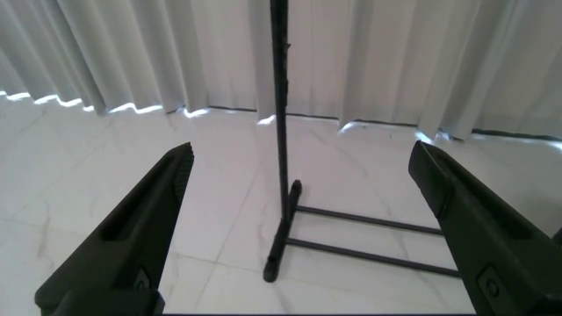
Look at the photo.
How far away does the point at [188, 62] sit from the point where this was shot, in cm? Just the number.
141.7
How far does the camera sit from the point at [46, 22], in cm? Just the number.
135.6
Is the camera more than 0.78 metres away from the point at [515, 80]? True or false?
True.
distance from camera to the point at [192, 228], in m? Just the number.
0.965
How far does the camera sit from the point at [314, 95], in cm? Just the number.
142.0
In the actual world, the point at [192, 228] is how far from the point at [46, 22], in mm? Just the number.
1284
